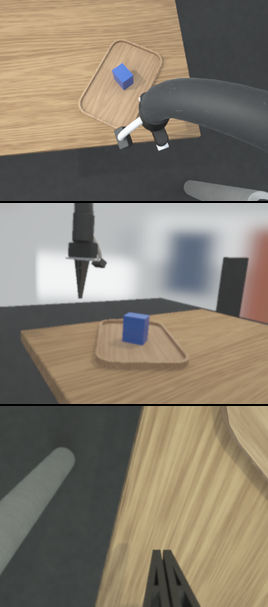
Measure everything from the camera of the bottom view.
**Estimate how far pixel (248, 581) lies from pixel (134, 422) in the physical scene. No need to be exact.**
approx. 0.83 metres

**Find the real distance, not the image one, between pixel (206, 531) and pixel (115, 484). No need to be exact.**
approx. 0.89 metres

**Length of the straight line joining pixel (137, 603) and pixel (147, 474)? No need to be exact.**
approx. 0.12 metres

